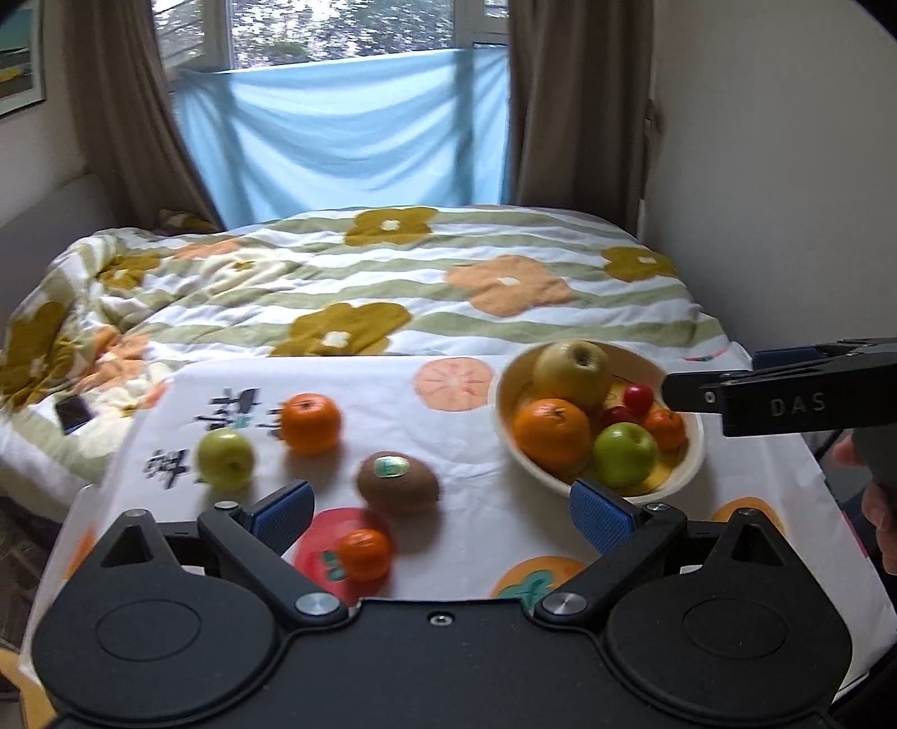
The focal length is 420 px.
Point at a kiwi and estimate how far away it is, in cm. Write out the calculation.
Location: (398, 483)
Edges: (359, 470), (438, 499)
Size in the image = sqrt((438 - 359)**2 + (499 - 470)**2) = 84 px
Actual size ~ 6.1 cm
Depth = focal length * actual size / size in the image = 420 * 6.1 / 84 = 30.5 cm
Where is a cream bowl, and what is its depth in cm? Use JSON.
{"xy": [692, 457], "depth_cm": 30.5}
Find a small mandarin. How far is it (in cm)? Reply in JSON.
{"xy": [365, 553], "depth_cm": 25.7}
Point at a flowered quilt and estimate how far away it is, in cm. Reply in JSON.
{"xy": [392, 286], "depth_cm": 91.4}
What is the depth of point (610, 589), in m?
0.064
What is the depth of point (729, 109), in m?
0.719
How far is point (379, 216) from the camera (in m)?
1.211
